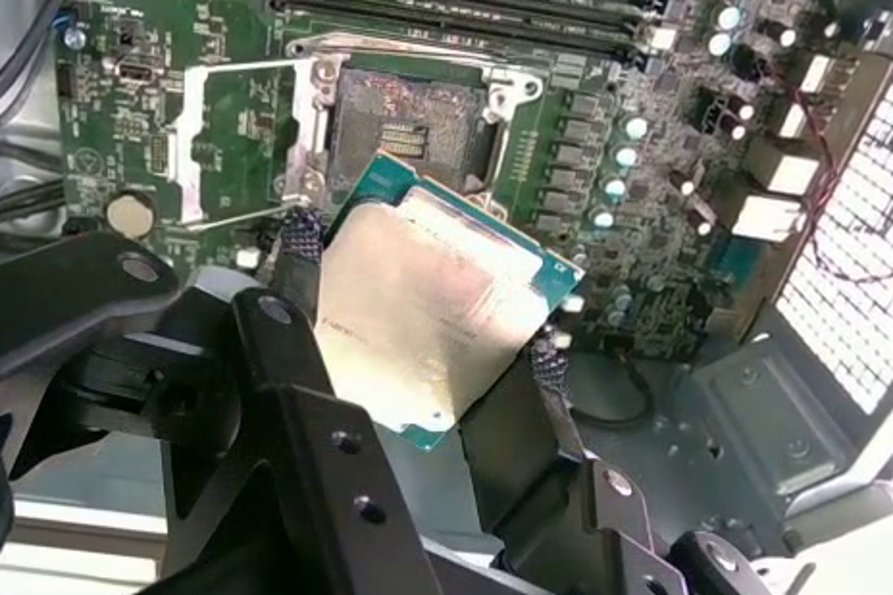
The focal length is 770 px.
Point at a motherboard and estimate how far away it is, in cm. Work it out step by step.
Pixel: (566, 68)
Endpoints: (64, 137), (791, 137)
Size in pixels = 791 - 64 = 727 px
True size ≈ 29.6 cm
Distance = focal length * true size / size in pixels = 770 * 29.6 / 727 = 31.4 cm
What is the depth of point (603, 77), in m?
0.301
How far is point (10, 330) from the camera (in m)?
0.084
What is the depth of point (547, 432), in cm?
12.9
